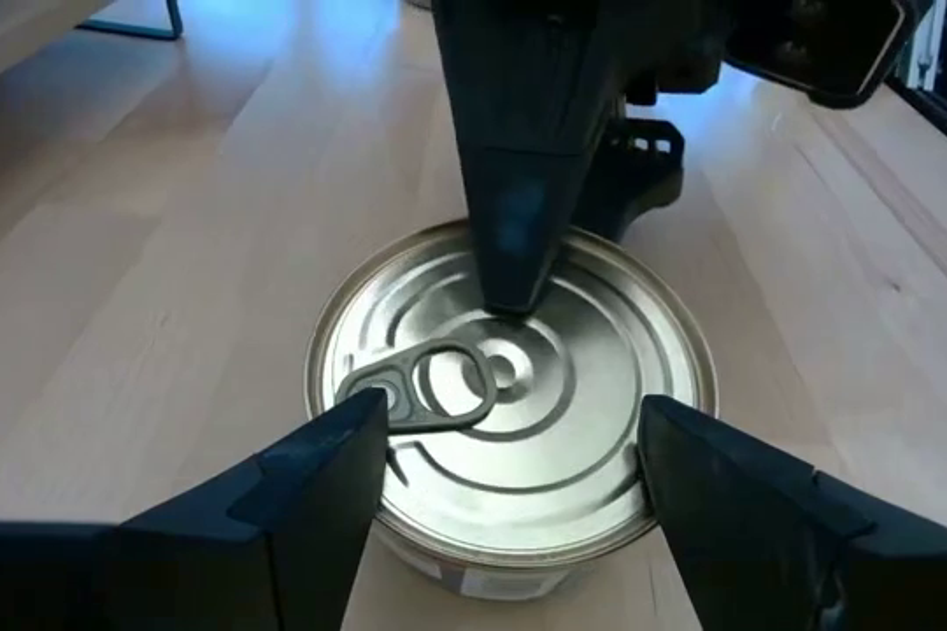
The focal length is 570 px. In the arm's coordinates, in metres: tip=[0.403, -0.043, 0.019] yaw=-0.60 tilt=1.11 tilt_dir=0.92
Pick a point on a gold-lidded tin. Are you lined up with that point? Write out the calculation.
Gold-lidded tin: pixel (512, 493)
Where the gripper would land if lowered vertically: (512, 425)
Offset right in the picture ≈ 0.000 m
Offset up in the picture ≈ -0.013 m
Picture right, in the arm's axes = (cos(yaw), sin(yaw)) = (cos(-0.60), sin(-0.60)) = (0.825, -0.565)
Picture up, in the arm's axes = (-sin(yaw), cos(yaw)) = (0.565, 0.825)
Move = offset right × picture right + offset up × picture up = 0.000 × (0.825, -0.565) + (-0.013) × (0.565, 0.825) = (-0.007, -0.011) m
New position = tip + move = (0.403, -0.043) + (-0.007, -0.011) = (0.396, -0.054) m
Length of the move = √((-0.007)² + (-0.011)²) = 0.013 m
Lined up (within 0.02 m)? 0.013 < 0.02, so yes
